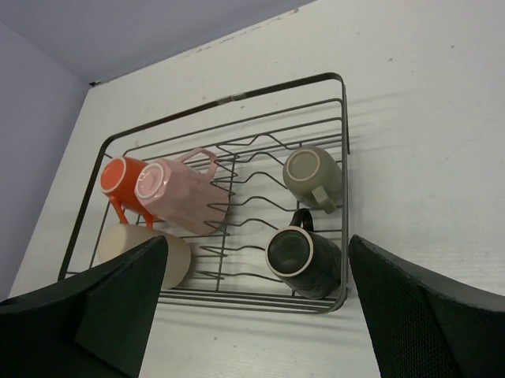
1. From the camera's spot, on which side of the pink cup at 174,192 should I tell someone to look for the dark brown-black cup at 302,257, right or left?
right
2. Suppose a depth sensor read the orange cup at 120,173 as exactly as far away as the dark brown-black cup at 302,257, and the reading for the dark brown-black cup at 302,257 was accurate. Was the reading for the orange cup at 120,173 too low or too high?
too low
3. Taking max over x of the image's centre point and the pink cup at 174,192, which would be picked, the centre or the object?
the centre
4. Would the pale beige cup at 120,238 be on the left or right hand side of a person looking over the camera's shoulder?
left
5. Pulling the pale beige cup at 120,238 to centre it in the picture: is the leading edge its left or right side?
right
